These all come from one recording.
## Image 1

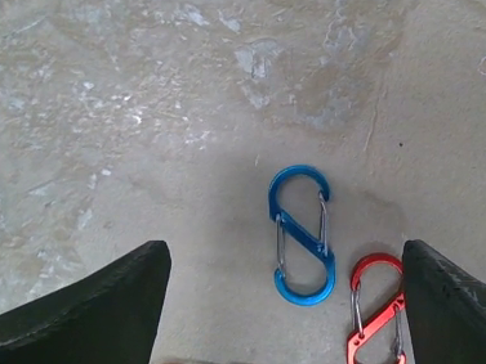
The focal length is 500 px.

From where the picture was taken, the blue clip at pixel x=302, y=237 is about 182 mm away.
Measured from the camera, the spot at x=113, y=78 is 186 mm away.
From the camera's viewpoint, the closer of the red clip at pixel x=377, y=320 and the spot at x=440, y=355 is the spot at x=440, y=355.
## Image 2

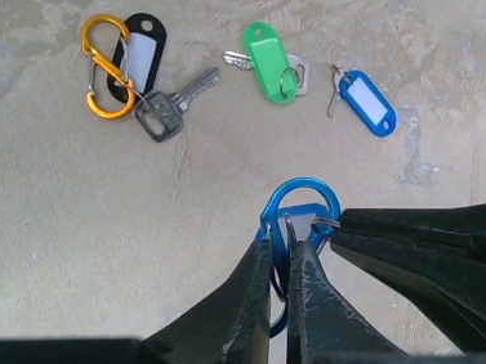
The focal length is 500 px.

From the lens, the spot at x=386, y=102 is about 311 mm away.
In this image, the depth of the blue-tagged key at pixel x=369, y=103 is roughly 306 mm.
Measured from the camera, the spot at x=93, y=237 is 252 mm away.
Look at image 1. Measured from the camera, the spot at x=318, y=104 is 180 mm away.
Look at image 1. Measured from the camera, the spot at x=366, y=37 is 175 mm away.
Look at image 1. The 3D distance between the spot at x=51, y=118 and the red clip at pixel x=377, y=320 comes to 140 mm.
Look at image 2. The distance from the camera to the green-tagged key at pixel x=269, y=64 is 283 mm.
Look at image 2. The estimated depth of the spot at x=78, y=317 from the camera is 248 mm.
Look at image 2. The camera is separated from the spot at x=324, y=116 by 299 mm.
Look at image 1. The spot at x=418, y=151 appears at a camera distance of 178 mm.
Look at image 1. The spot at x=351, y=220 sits 183 mm from the camera.
